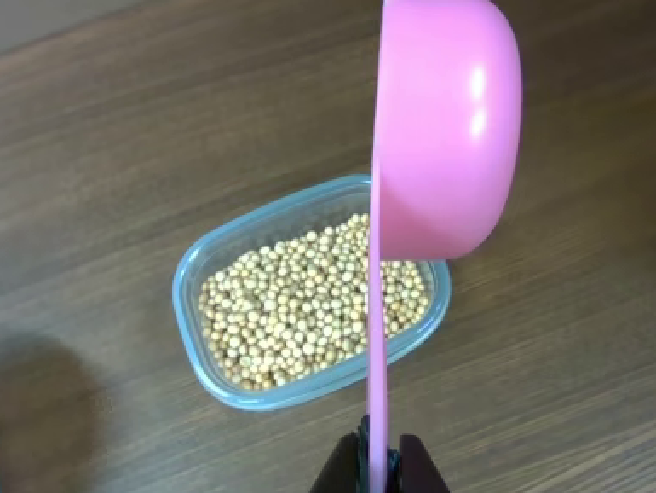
Question: Between the pink scoop @ <442, 123> and the surface at <322, 307>, which is further from where the shot was taken? Format: JSON
Answer: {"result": "surface at <322, 307>"}

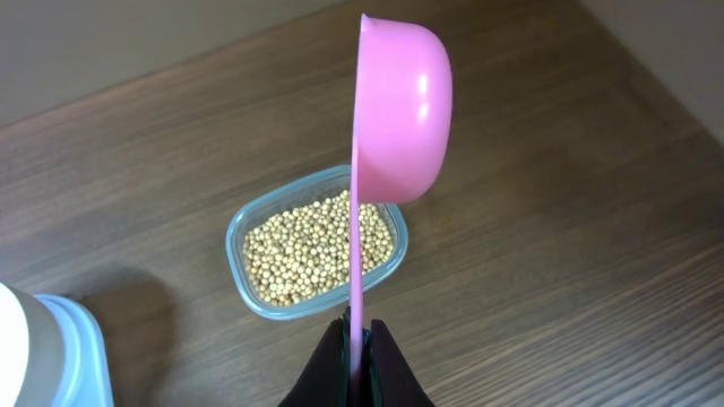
Question: Between the pink scoop @ <396, 113> and the surface at <125, 231>, which is further from where the shot was taken? Format: JSON
Answer: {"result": "surface at <125, 231>"}

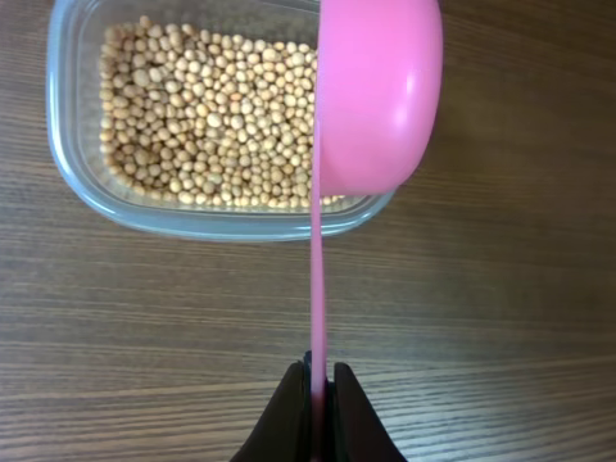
Question: Between the tub @ <80, 189> and the surface at <578, 434>, which is further from where the shot was taken? Format: JSON
Answer: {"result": "surface at <578, 434>"}

